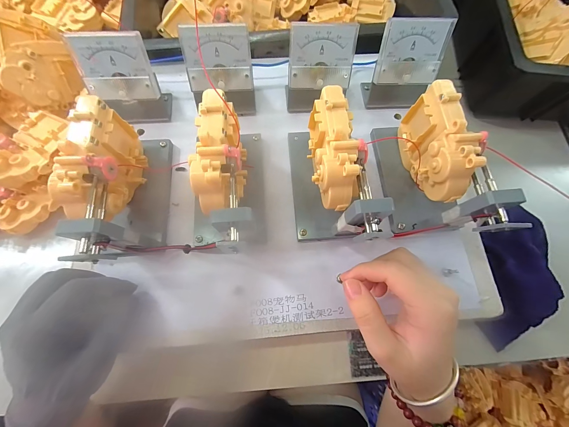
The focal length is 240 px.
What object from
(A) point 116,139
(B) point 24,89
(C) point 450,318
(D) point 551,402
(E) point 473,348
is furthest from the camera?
(D) point 551,402

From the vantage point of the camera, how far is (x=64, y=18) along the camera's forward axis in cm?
37.0

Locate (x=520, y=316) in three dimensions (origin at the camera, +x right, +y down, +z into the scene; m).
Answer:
(0.270, 0.119, 0.281)

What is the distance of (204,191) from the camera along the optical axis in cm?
18.4

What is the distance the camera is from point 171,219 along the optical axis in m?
0.248

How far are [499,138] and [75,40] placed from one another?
1.808 feet

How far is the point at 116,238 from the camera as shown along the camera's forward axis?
7.45 inches

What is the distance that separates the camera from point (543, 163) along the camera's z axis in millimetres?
373

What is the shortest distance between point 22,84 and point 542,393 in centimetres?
89.5

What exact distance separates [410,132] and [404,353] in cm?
20.0

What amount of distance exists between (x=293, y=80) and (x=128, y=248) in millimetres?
225

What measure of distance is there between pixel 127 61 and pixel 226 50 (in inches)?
3.71

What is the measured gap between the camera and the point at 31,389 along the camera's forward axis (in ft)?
0.577

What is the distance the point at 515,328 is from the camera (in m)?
0.282

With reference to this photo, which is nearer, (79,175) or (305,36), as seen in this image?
(79,175)

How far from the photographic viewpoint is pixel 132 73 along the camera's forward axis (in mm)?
238

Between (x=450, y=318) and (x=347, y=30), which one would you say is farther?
(x=347, y=30)

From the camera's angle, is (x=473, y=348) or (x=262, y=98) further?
(x=473, y=348)

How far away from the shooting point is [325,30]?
9.14 inches

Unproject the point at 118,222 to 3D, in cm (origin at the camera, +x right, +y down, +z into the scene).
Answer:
(-15.6, 0.8, 23.0)

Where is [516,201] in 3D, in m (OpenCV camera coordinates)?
(0.164, -0.009, 0.174)

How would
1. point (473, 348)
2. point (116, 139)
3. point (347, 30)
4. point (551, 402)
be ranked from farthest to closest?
1. point (551, 402)
2. point (473, 348)
3. point (347, 30)
4. point (116, 139)

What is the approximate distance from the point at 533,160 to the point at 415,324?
394 mm
